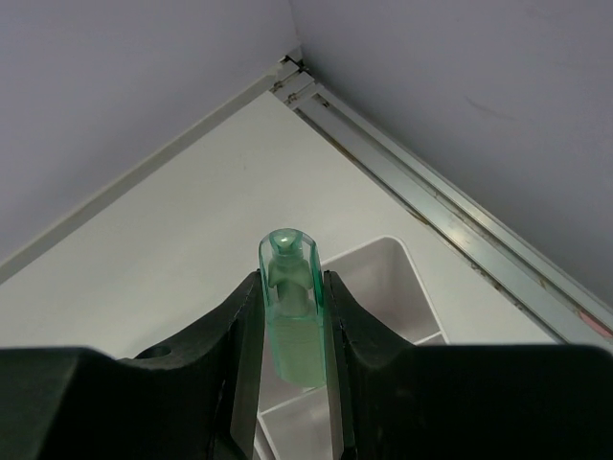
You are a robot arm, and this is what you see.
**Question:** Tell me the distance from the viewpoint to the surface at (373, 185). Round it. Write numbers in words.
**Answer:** Thirty-five centimetres

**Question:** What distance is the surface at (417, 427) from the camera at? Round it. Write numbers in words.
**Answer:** Three centimetres

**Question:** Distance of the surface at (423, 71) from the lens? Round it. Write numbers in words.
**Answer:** Thirty-one centimetres

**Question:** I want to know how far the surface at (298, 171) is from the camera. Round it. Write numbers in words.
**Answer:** Thirty-seven centimetres

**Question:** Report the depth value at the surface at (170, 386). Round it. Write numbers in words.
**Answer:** Five centimetres

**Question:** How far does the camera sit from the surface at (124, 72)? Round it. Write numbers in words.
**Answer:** Thirty-six centimetres

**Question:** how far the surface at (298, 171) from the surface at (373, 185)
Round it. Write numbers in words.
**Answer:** Seven centimetres

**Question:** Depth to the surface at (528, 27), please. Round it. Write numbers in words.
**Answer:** Twenty-one centimetres

